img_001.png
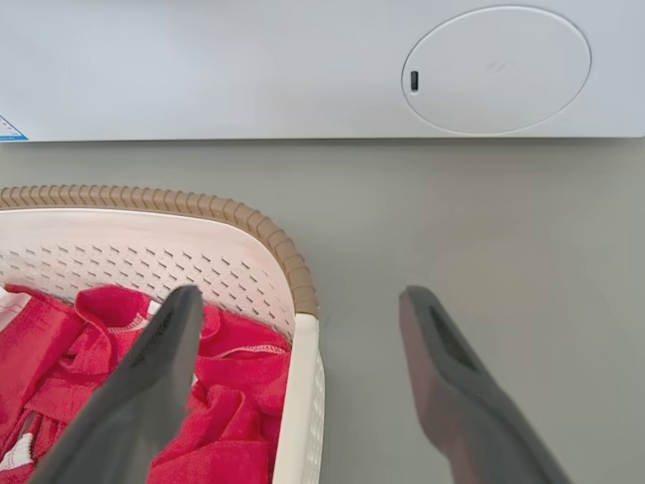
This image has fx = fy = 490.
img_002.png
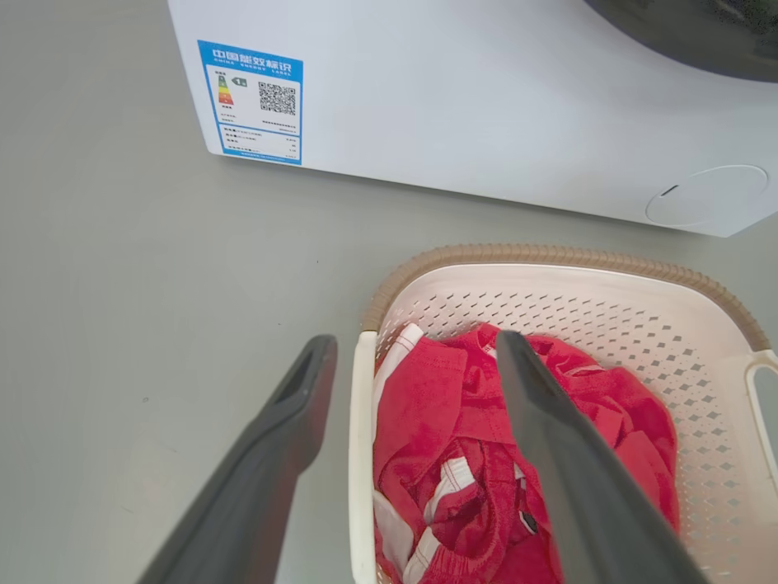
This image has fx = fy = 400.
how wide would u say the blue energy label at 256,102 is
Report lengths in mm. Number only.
66
